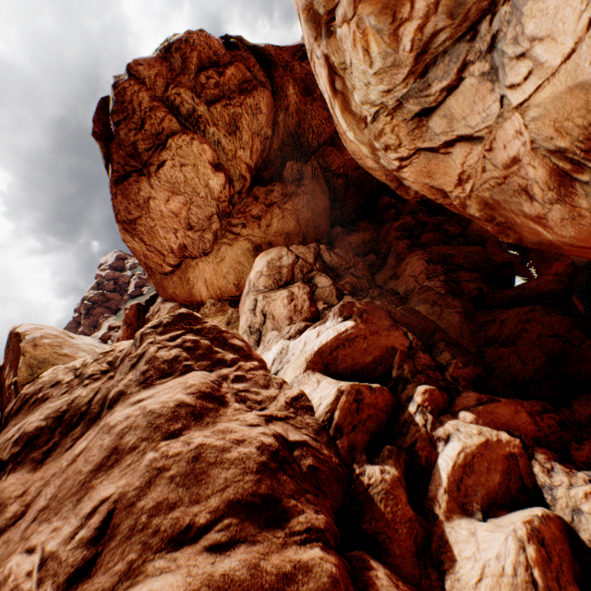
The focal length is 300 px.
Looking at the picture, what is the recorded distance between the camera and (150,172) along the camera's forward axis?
26.2 meters

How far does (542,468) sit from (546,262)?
22.1 metres

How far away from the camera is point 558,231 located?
8.42 meters

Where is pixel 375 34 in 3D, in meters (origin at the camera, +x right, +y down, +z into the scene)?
(2.86, -9.33, 10.57)

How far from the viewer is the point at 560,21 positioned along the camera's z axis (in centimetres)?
601

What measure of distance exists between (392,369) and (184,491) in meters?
9.91

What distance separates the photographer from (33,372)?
79.0 ft

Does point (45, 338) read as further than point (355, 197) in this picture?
No

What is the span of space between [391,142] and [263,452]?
13.2m

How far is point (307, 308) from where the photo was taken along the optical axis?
2527 centimetres

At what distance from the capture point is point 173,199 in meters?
27.0

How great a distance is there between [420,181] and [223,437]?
12722mm

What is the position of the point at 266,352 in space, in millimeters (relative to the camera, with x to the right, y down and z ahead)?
(-1810, 3534, 18391)

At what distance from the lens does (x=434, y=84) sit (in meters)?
9.69

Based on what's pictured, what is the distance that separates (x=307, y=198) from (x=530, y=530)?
3279 cm

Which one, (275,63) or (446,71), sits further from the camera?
(275,63)

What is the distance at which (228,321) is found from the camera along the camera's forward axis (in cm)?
3188

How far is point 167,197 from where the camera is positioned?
26938mm

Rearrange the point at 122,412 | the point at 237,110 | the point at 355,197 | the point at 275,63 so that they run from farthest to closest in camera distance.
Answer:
the point at 355,197 → the point at 275,63 → the point at 237,110 → the point at 122,412

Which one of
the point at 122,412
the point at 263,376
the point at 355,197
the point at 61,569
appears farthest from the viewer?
the point at 355,197

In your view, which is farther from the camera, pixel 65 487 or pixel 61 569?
pixel 65 487

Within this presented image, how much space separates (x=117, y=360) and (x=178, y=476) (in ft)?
28.7

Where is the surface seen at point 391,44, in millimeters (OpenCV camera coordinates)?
(3361, -8816, 10391)
